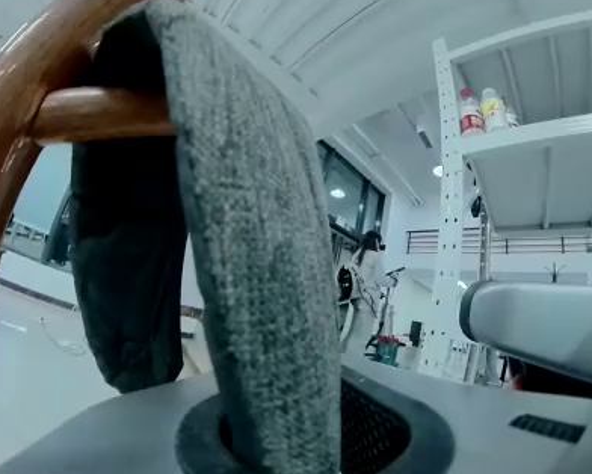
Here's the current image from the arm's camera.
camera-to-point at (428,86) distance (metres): 1.55
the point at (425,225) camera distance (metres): 5.36
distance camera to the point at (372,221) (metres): 5.75
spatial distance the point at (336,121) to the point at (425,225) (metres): 4.41
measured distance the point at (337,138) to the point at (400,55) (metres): 3.36
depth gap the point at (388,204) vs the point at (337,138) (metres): 0.89
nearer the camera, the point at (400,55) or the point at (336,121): point at (400,55)
